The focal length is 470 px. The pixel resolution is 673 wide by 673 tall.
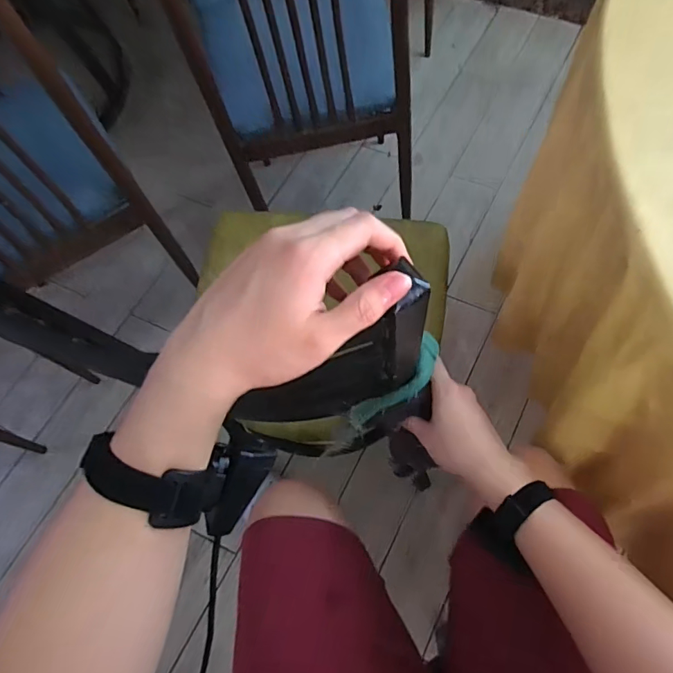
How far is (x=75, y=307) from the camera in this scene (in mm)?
1477

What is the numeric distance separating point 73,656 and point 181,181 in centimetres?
160.1

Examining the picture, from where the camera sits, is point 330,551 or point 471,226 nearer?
point 330,551

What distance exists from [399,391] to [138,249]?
1.27m

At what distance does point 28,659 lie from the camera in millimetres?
271

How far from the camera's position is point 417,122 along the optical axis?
1541mm

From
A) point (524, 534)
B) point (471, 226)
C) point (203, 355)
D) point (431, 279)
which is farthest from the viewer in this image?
point (471, 226)

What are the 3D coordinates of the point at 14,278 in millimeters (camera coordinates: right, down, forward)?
(-613, -102, 1030)

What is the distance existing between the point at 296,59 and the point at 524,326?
629mm

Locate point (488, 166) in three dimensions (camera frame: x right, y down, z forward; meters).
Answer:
(0.467, -0.503, 1.439)

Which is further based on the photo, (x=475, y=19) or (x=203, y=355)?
(x=475, y=19)

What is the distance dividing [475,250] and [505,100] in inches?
21.57

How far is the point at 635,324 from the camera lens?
1.271ft

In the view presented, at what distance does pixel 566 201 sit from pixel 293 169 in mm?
1152

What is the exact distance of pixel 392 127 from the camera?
106.6cm

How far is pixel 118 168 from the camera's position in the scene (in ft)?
3.23

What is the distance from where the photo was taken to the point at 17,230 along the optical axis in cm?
97.6

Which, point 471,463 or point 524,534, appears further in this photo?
point 471,463

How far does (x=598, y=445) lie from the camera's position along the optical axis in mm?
499

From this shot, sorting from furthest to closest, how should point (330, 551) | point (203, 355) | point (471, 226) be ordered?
point (471, 226)
point (330, 551)
point (203, 355)

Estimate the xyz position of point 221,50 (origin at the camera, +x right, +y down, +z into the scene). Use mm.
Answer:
(-208, -539, 1013)

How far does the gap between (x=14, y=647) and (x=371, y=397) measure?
33.4cm

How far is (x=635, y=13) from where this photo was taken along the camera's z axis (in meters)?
0.51
